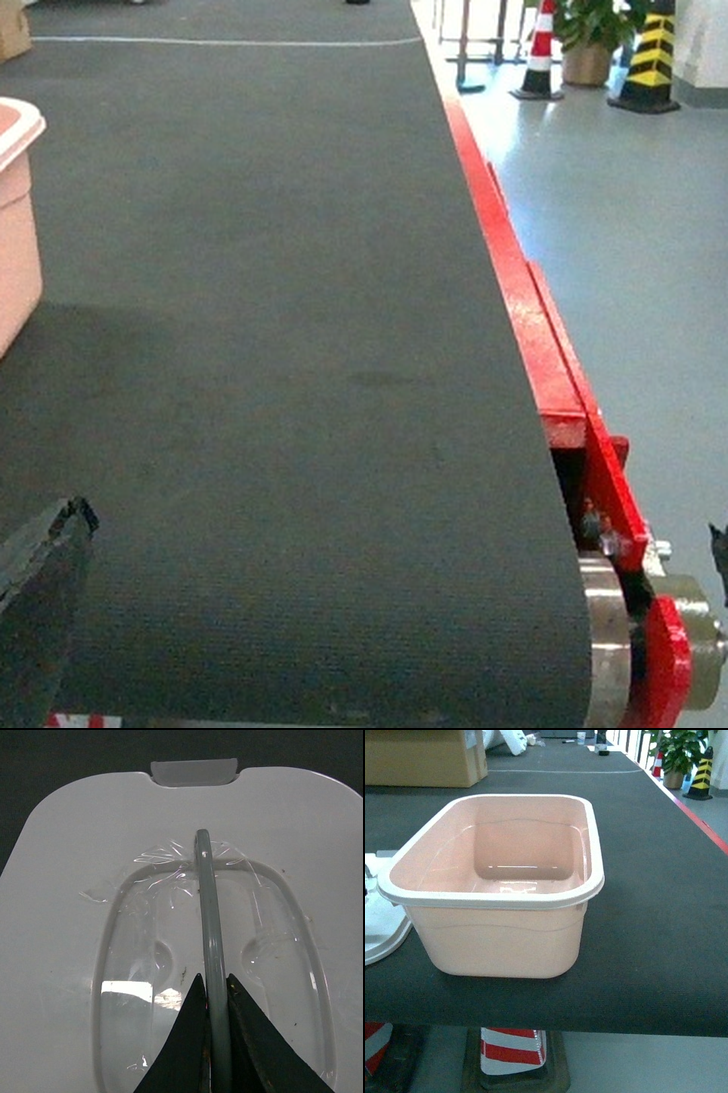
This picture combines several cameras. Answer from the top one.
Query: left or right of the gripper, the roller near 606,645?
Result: right
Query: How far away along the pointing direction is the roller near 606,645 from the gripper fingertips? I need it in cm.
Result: approximately 17.8 cm
